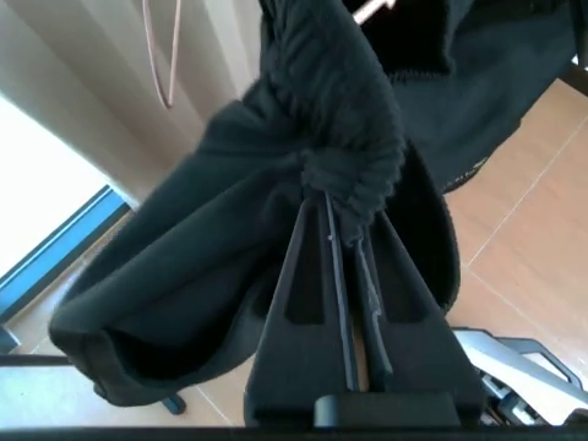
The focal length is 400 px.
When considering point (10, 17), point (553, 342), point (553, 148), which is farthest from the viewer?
point (553, 148)

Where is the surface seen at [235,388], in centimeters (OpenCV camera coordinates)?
(-16.7, 48.9, 116.3)

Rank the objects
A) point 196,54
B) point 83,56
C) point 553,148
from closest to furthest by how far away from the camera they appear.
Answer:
point 83,56 → point 196,54 → point 553,148

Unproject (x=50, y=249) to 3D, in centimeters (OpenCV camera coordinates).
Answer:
(-76.7, 9.1, 128.7)

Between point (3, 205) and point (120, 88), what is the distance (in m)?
0.563

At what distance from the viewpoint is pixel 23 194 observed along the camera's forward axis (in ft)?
3.688

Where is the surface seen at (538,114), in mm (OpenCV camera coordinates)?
(852, -370, 1345)

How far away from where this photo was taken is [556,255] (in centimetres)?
118.5

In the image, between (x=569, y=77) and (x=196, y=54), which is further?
(x=569, y=77)

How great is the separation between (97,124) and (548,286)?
1.275 m

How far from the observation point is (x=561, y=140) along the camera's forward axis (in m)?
1.304

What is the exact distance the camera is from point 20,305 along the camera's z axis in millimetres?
1263

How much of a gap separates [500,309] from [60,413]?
4.342 ft

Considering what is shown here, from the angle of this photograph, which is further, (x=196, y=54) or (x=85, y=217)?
(x=85, y=217)

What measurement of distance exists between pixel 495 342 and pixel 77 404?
116.3 cm

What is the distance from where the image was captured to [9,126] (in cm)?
96.0

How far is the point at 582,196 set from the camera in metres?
1.235

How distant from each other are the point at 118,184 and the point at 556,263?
1248mm

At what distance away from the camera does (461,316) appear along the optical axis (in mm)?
1160

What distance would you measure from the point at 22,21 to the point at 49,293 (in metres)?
0.920

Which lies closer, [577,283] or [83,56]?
[83,56]

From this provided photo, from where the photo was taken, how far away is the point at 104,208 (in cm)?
132.1

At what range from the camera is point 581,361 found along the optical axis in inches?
42.71
